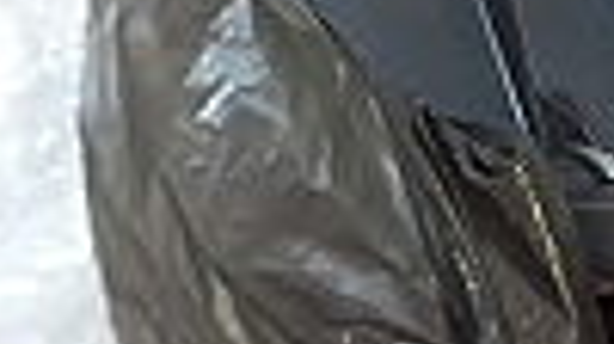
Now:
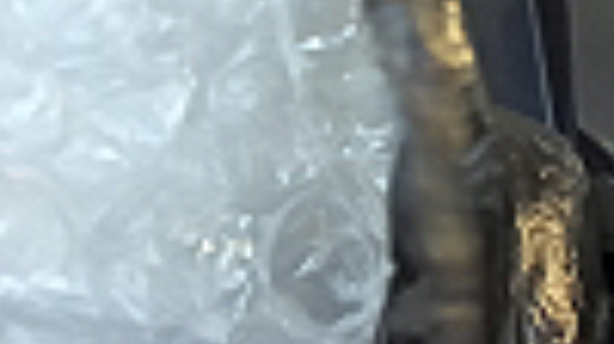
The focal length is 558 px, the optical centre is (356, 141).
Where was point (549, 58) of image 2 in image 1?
[497, 26]
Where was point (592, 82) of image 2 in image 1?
[545, 43]
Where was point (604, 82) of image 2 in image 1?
[557, 40]
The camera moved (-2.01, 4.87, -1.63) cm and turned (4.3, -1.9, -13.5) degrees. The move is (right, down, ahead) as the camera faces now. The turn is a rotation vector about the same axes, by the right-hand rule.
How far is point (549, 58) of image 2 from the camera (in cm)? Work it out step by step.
Match in image 1: (497, 26)
Lens distortion: small
With the camera's turn undone = (497, 26) rotated by (-4.3, 1.9, 13.5) degrees = (533, 106)
Shift in y = 106 - 58 = 48 px
Pixels from centre = 106 - 141 = -35 px
Depth = (focal length · move down - pixels from centre · move ahead) / shift = (558 · 4.87 - (-35) · (-1.63)) / 48 = (2717.46 - 57.05) / 48 = 2660.41 / 48 = 55.4 cm
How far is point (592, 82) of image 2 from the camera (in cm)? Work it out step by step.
Match in image 1: (545, 43)
Lens distortion: small
With the camera's turn undone = (545, 43) rotated by (-4.3, 1.9, 13.5) degrees = (577, 133)
Shift in y = 133 - 82 = 51 px
Pixels from centre = 133 - 141 = -8 px
Depth = (focal length · move down - pixels from centre · move ahead) / shift = (558 · 4.87 - (-8) · (-1.63)) / 51 = (2717.46 - 13.04) / 51 = 2704.42 / 51 = 53.0 cm
